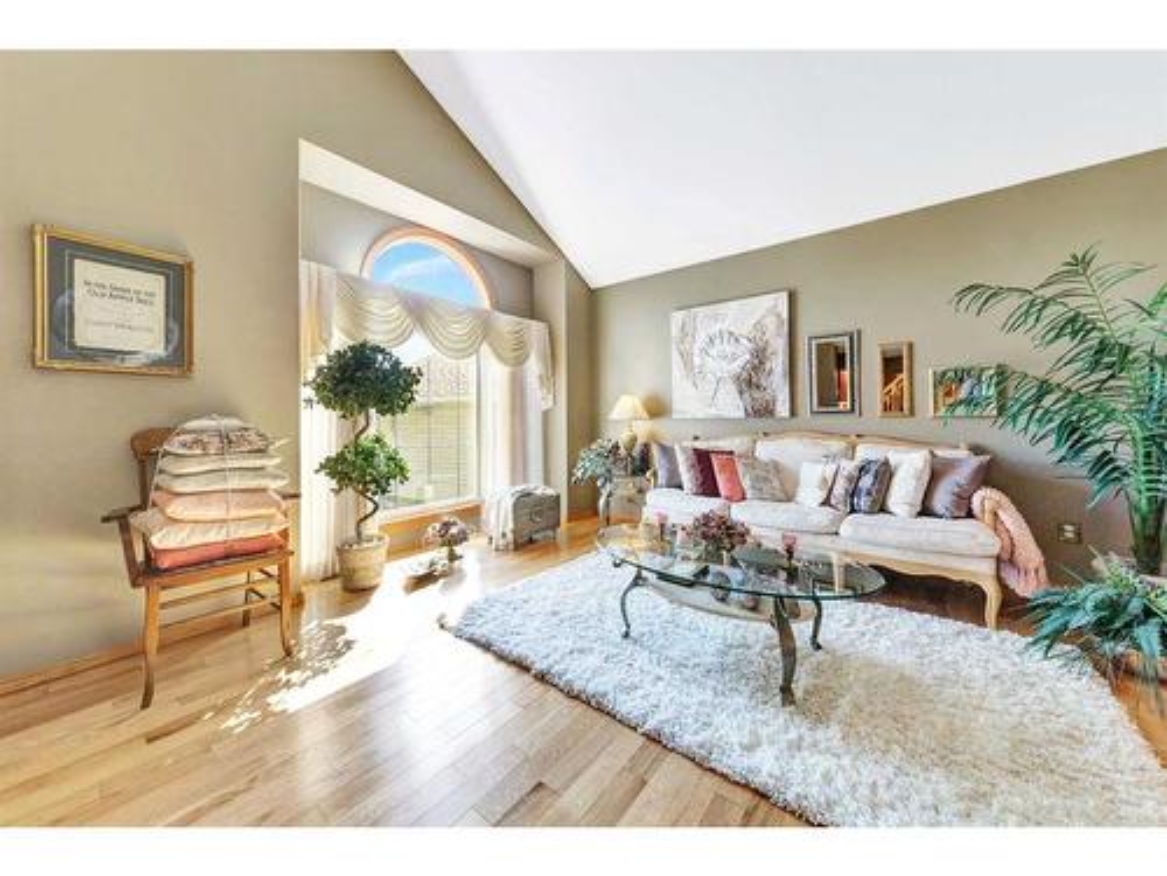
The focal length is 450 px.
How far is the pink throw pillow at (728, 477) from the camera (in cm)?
353.1
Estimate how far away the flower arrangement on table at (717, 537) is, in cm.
224.2
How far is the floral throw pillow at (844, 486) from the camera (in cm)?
305.3
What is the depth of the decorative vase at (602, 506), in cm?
424.6
